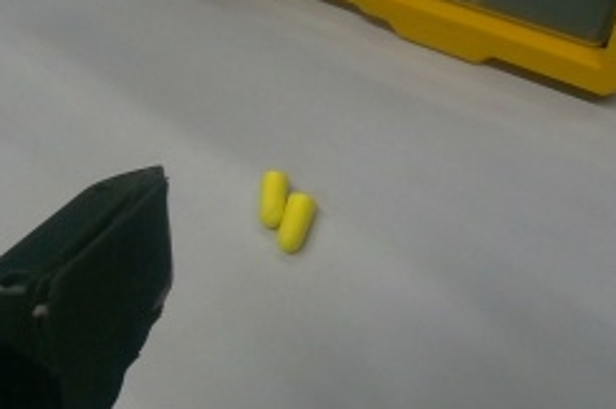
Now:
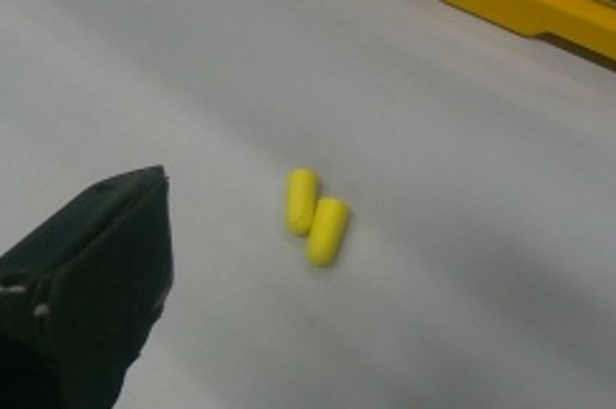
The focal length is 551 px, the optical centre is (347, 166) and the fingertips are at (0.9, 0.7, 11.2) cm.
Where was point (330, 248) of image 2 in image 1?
[298, 237]
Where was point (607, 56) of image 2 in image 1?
[543, 74]
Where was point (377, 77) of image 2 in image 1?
[342, 99]
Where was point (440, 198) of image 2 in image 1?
[399, 195]
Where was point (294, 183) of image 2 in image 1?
[266, 182]
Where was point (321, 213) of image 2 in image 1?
[291, 207]
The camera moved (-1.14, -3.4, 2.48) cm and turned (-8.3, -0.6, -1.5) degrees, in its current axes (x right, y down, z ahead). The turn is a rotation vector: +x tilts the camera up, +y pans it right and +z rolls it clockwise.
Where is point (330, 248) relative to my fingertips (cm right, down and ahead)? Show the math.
Match in image 1: (298, 237)
Lens distortion: small
Corrected for the turn = (298, 237) rotated by (8.3, 0.6, 1.5) degrees = (303, 156)
Parallax in y = 156 - 248 = -92 px
Pixels from centre = 156 - 166 = -10 px
Depth = (focal length * move down - pixels from centre * move ahead) / parallax = (551 * (-3.4) - (-10) * 2.48) / (-92) = (-1873.4 - (-24.8)) / (-92) = -1848.6 / (-92) = 20.1 cm
Right of the camera = (x - centre x) * depth / focal length = (330 - 347) * 20.1 / 551 = -0.6 cm
Down from the camera = (y - centre y) * depth / focal length = (248 - 166) * 20.1 / 551 = 3.0 cm
From the fingertips = (right, down, depth) - fingertips = (-0.6, 3.0, 20.1) - (0.9, 0.7, 11.2) = (-1.5, 2.3, 8.9) cm
Between the fingers? no
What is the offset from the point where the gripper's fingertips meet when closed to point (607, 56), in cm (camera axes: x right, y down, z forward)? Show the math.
Match in image 1: (543, 74)
Lens distortion: small
Corrected for the turn = (543, 74) rotated by (8.3, 0.6, 1.5) degrees = (560, -6)
Parallax in y = -6 - 56 = -62 px
Pixels from centre = -6 - 166 = -172 px
Depth = (focal length * move down - pixels from centre * move ahead) / parallax = (551 * (-3.4) - (-172) * 2.48) / (-62) = (-1873.4 - (-426.56)) / (-62) = -1446.84 / (-62) = 23.3 cm
Right of the camera = (x - centre x) * depth / focal length = (607 - 347) * 23.3 / 551 = 11.0 cm
Down from the camera = (y - centre y) * depth / focal length = (56 - 166) * 23.3 / 551 = -4.7 cm
From the fingertips = (right, down, depth) - fingertips = (11.0, -4.7, 23.3) - (0.9, 0.7, 11.2) = (10.1, -5.4, 12.1) cm
Between the fingers? no
